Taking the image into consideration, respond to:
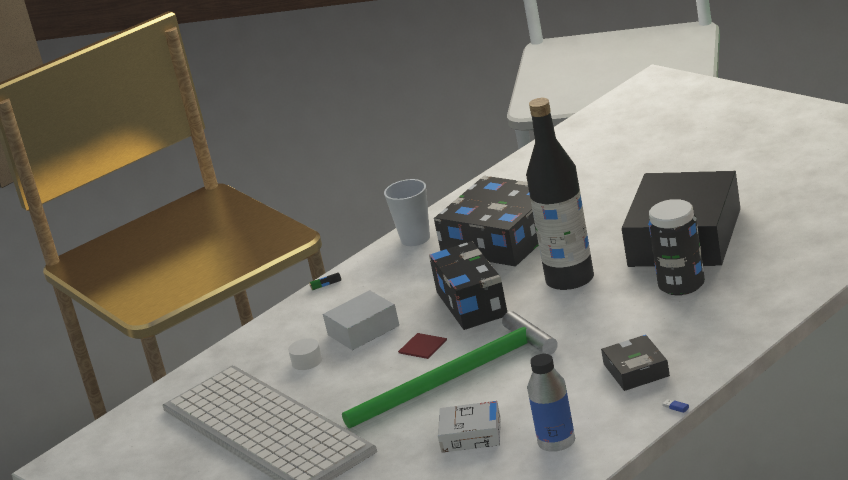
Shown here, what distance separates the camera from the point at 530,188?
9.962 feet

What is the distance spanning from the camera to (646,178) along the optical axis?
3.215 m

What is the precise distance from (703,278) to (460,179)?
82.66 inches

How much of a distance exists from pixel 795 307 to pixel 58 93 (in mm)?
1667

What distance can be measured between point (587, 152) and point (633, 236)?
0.429 m

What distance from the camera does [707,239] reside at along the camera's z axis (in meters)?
3.055

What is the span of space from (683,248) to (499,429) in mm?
418

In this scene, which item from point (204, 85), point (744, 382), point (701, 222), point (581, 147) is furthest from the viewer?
point (204, 85)

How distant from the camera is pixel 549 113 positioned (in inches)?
117.66

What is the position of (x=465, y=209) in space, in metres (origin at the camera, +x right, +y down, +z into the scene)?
(0.066, -0.049, 3.244)

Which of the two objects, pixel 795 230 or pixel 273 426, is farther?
pixel 795 230

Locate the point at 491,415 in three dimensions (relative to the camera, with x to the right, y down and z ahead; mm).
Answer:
(93, 241, 2775)

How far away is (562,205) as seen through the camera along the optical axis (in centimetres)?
302.6

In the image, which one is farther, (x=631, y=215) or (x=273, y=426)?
(x=631, y=215)

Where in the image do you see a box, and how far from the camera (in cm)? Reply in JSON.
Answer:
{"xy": [469, 426], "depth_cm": 276.2}

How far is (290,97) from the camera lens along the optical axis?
5741 mm

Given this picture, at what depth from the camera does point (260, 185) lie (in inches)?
207.55

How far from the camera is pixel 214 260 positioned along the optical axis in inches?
155.01

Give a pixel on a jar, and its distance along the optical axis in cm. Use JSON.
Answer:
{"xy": [676, 247], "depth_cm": 297.2}
